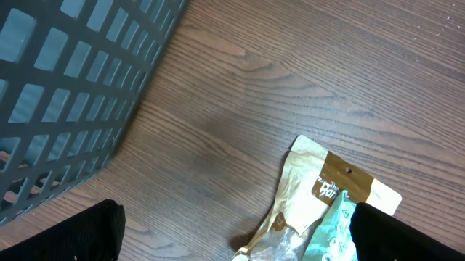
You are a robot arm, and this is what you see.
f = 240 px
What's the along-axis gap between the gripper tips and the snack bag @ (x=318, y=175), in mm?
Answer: Around 166 millimetres.
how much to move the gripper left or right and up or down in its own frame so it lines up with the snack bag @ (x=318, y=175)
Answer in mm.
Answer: Right: 105 millimetres; down: 103 millimetres.
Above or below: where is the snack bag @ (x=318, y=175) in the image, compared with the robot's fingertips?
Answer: Above.
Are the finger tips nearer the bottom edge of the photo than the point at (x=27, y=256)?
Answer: No.
